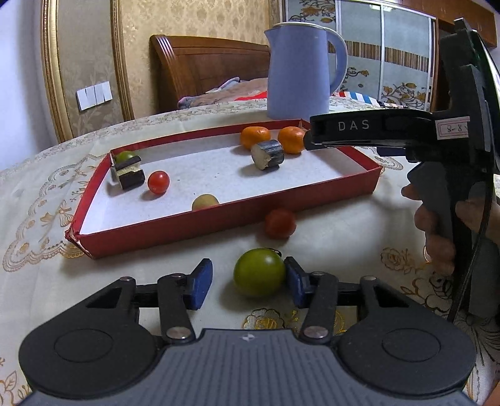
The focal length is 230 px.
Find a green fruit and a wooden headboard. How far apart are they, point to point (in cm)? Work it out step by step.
Green fruit: pixel (259, 274), depth: about 13.0 cm
Wooden headboard: pixel (195, 65), depth: about 122.9 cm
Difference across the image: about 97.4 cm
Depth difference = 122.9 - 13.0 = 109.9 cm
Total distance = sqrt(difference across the image^2 + depth difference^2) = sqrt(97.4^2 + 109.9^2) = 146.8 cm
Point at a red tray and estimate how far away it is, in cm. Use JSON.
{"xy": [113, 221], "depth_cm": 22.1}
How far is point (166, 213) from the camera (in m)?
0.232
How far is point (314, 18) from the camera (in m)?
2.577
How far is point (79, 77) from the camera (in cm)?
65.7
